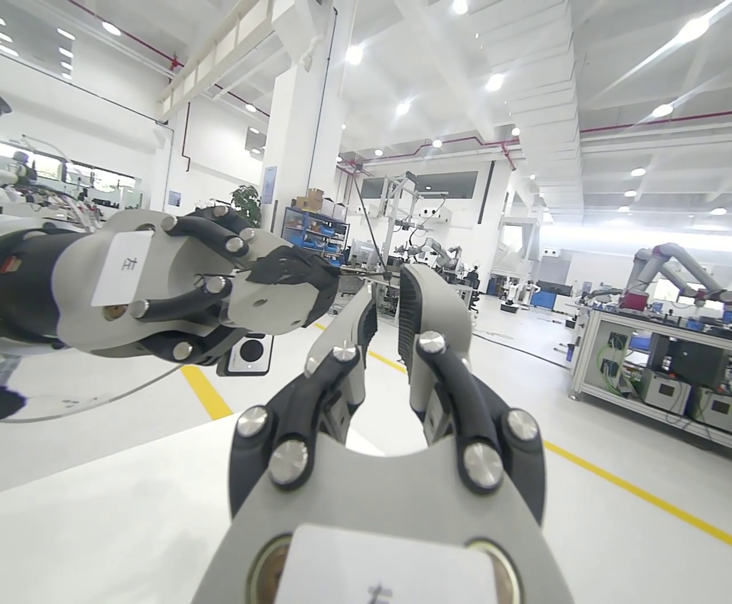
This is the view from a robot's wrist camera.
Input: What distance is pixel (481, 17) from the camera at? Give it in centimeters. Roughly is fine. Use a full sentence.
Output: Looking through the camera, pixel (481, 17) is about 564 cm away.
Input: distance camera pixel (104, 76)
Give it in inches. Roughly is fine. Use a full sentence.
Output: The camera sees pixel (104, 76) at a depth of 280 in.
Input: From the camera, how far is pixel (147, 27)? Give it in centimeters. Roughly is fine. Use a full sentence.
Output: The distance from the camera to pixel (147, 27) is 688 cm.
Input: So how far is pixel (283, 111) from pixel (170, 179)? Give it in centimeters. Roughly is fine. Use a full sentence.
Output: A straight line from pixel (283, 111) to pixel (170, 179) would be 561 cm long.
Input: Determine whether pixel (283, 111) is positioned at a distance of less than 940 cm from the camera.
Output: Yes
